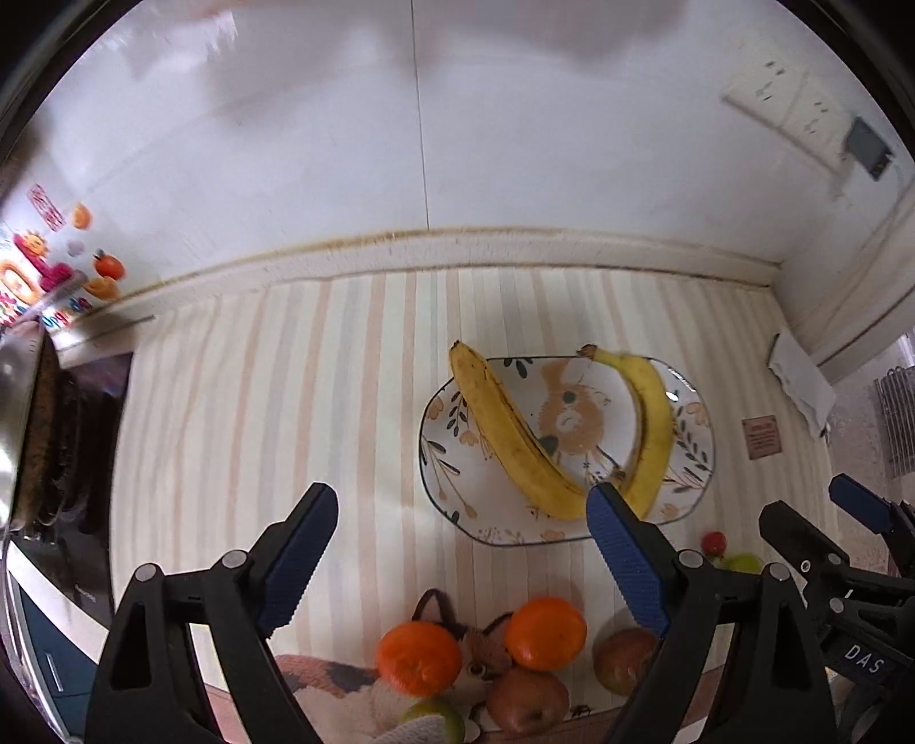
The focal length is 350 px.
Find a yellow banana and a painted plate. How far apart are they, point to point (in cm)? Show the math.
Yellow banana: at (525, 460), depth ≈ 25.6 cm
Painted plate: at (576, 404), depth ≈ 31.1 cm
Gap in the image plane ≈ 7.0 cm
Depth gap = 31.1 - 25.6 = 5.5 cm
Total distance = sqrt(gap in the image plane^2 + depth gap^2) = sqrt(7.0^2 + 5.5^2) = 8.9 cm
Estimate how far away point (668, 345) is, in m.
0.346
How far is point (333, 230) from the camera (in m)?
0.326
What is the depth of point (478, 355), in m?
0.275
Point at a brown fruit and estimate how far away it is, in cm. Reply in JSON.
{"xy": [621, 660], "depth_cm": 18.6}
